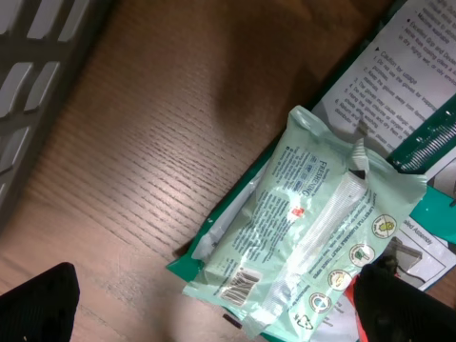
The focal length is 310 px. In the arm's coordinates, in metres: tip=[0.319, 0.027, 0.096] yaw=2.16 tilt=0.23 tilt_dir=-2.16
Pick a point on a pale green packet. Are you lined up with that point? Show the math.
Pale green packet: pixel (311, 229)
Going straight down, the gripper lands at: (227, 183)
Offset right in the picture ≈ 0.047 m
Offset up in the picture ≈ -0.014 m
Picture right, in the arm's axes = (cos(yaw), sin(yaw)) = (cos(2.16), sin(2.16)) = (-0.556, 0.831)
Picture up, in the arm's axes = (-sin(yaw), cos(yaw)) = (-0.831, -0.556)
Move = offset right · picture right + offset up · picture up = 0.047 · (-0.556, 0.831) + (-0.014) · (-0.831, -0.556) = (-0.014, 0.047) m
Target = tip + move = (0.319, 0.027) + (-0.014, 0.047) = (0.305, 0.074) m
Distance to move = √((-0.014)² + 0.047²) = 0.049 m
Lined up (within 0.02 m)? 0.049 ≥ 0.02, so no
